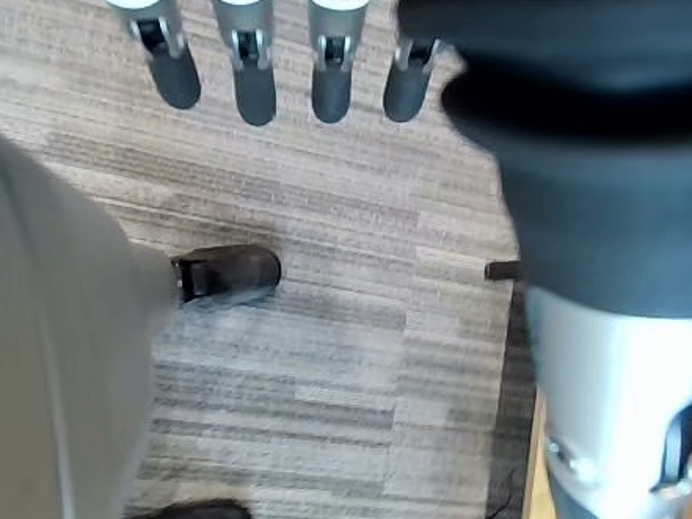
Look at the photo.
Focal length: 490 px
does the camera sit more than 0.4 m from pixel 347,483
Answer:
yes
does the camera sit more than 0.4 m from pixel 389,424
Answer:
yes
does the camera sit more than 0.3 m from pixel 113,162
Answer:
yes
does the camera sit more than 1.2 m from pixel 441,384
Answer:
no
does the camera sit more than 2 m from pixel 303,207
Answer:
no
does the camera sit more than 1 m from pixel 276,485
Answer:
no
